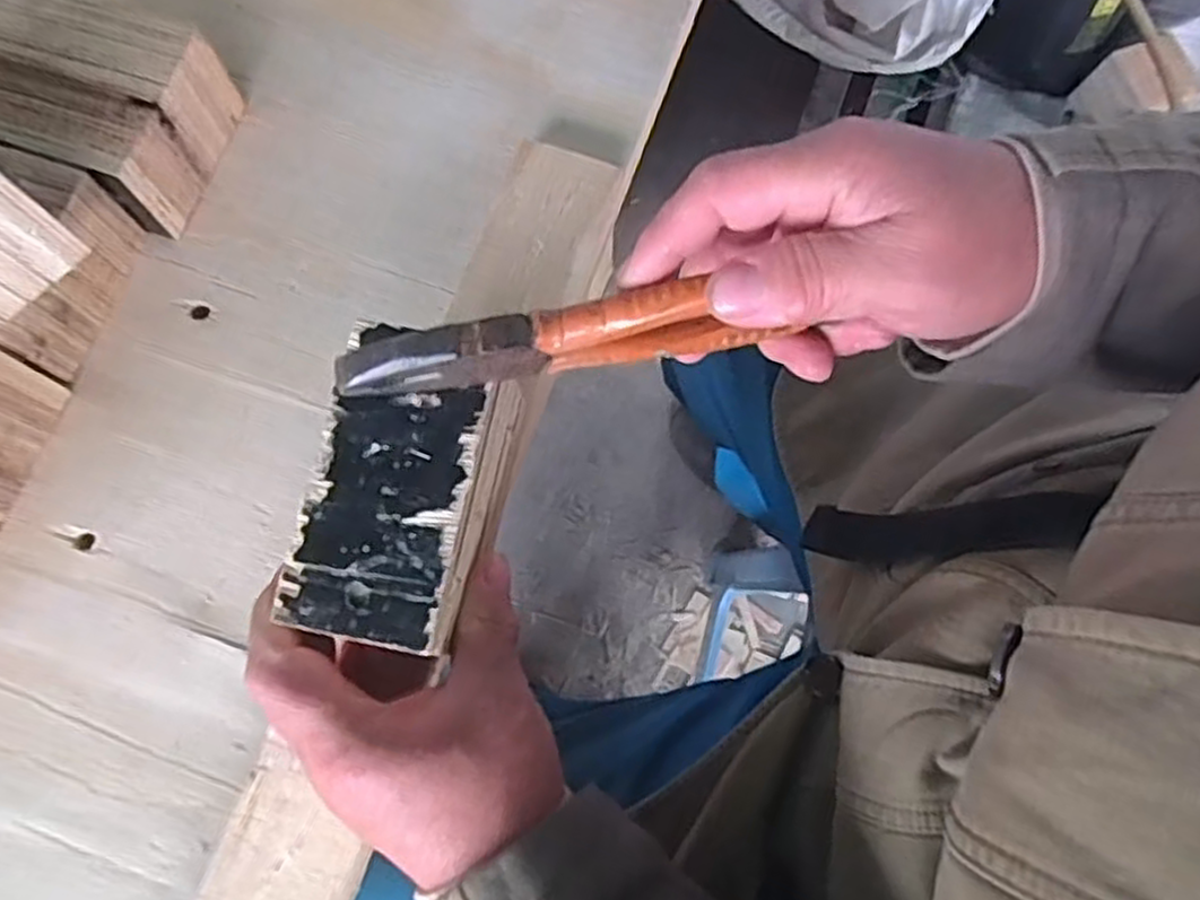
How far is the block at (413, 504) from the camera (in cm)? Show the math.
Edge pixels: (513, 381), (423, 661)
Real span ~ 12.0 cm
Span in the image = sqrt((513 - 423)**2 + (661 - 381)**2) = 294 px
Focal length ~ 830 px
Depth = focal length * real span / span in the image = 830 * 12.0 / 294 = 33.9 cm
